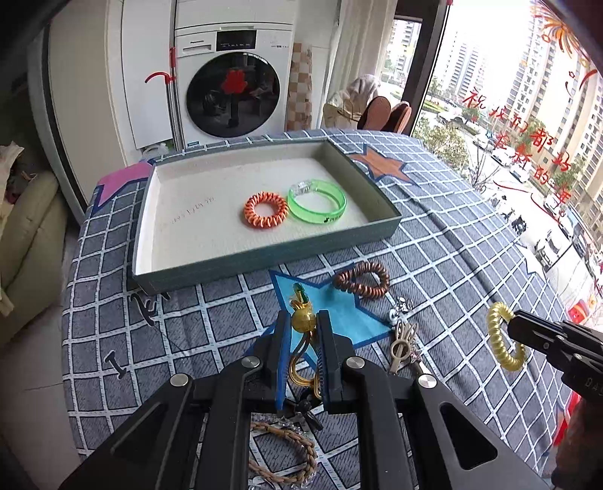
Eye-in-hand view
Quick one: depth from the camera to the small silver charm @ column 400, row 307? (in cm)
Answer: Approximately 21.5 centimeters
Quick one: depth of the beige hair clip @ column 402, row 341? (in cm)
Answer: Approximately 18.6 centimeters
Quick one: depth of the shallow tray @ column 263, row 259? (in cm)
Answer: Approximately 21.4 centimeters
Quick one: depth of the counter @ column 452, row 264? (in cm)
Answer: Approximately 26.4 centimeters
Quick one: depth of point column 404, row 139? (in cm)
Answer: Approximately 53.6 centimeters
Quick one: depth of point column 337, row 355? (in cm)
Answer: Approximately 8.3 centimeters
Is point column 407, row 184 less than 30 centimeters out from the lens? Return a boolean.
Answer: False
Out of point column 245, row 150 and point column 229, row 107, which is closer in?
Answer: Point column 245, row 150
